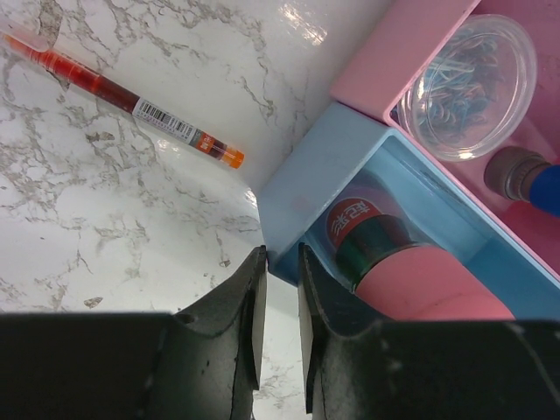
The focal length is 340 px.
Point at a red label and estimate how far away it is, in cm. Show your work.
Location: (348, 212)
Edge pixels: (327, 233), (367, 201)
Size in pixels = sqrt((367 - 327)**2 + (233 - 201)**2) = 51 px
Physical size ~ 2.2 cm
Depth = focal length * physical size / size in pixels = 340 * 2.2 / 51 = 14.7 cm
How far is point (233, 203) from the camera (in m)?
0.201
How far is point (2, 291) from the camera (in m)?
0.193
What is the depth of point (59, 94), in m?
0.161
